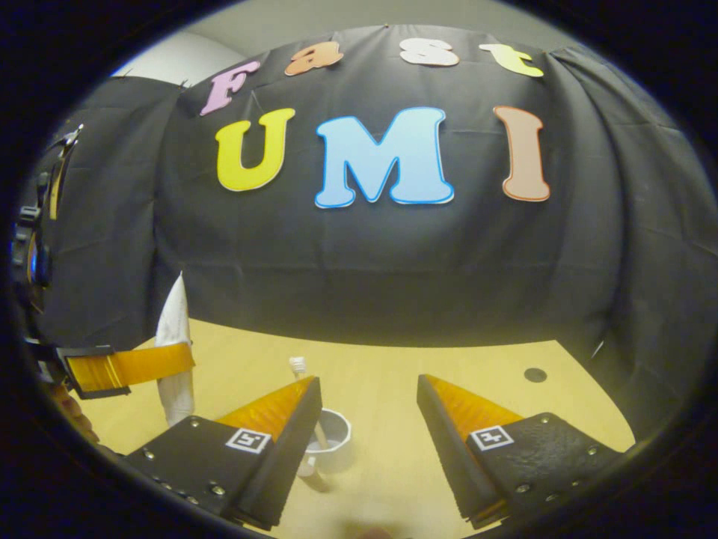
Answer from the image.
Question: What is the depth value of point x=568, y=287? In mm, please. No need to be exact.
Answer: 469

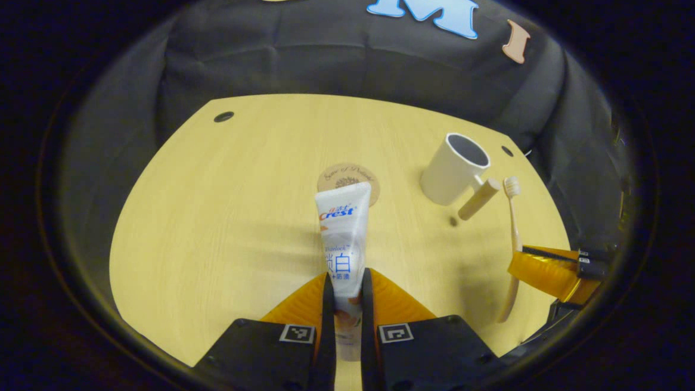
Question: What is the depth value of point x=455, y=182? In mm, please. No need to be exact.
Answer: 252

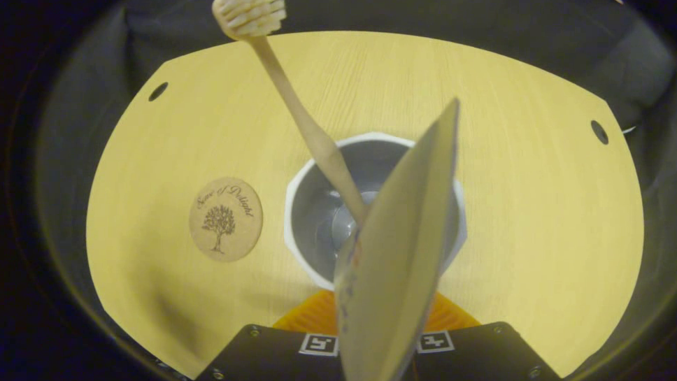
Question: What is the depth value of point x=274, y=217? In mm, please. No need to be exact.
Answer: 197

